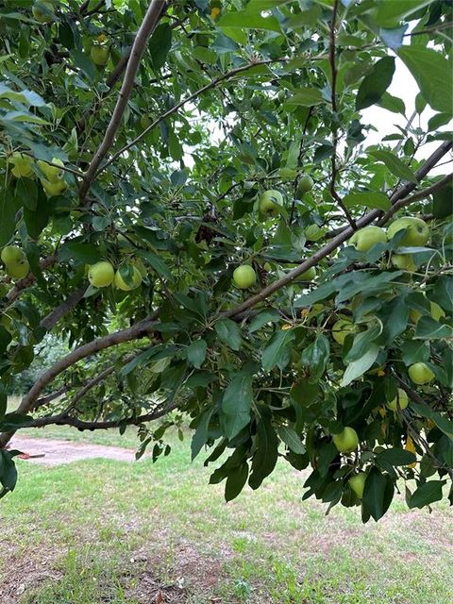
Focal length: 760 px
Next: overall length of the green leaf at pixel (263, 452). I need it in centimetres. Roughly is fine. 11 centimetres.
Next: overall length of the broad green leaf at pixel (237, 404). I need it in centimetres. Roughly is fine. 10 centimetres.
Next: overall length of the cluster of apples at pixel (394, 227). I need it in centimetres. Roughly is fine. 11 centimetres.
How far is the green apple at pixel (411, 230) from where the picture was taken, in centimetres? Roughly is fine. 105 centimetres.
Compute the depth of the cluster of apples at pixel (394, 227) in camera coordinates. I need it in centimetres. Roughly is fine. 107 centimetres.
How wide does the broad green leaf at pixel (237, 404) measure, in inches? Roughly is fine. 2 inches.
